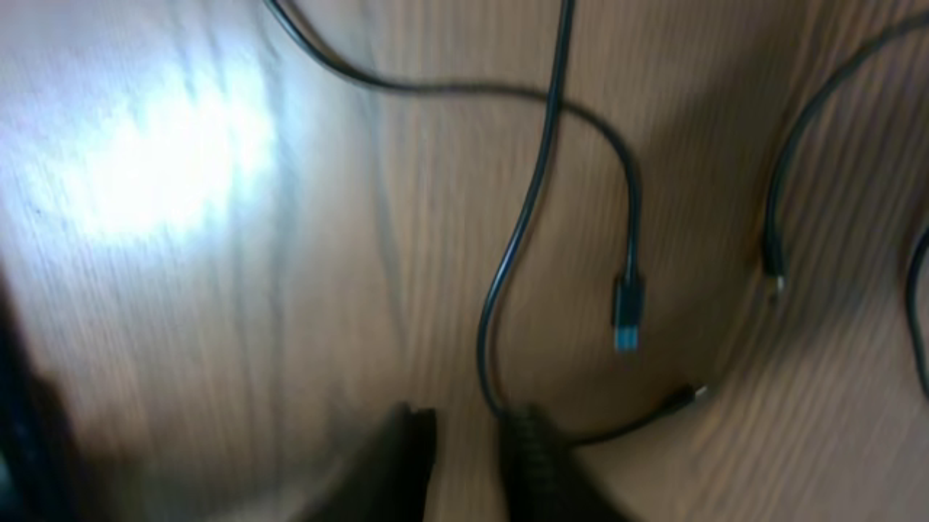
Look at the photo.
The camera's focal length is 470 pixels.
The distance separating the small plug at [630, 287] from the fingertips is 0.181m.
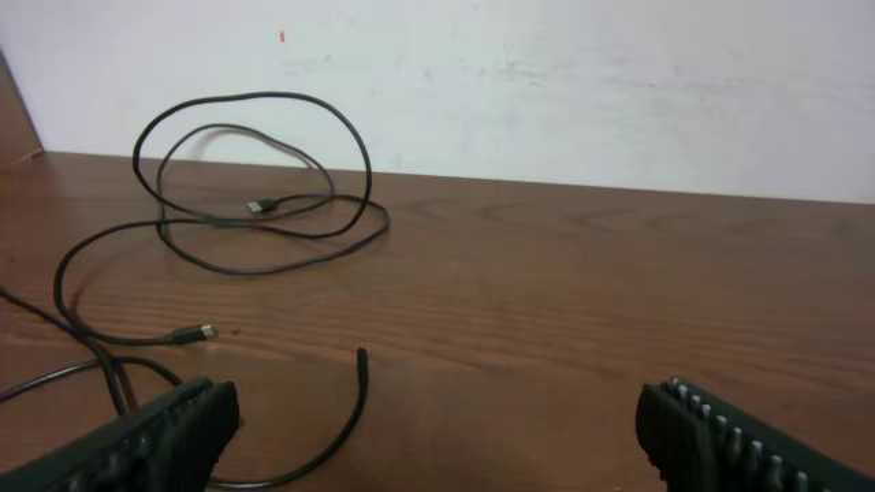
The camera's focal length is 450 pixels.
The distance separating the small plug at [186, 335] from the fingertips is 0.294m.
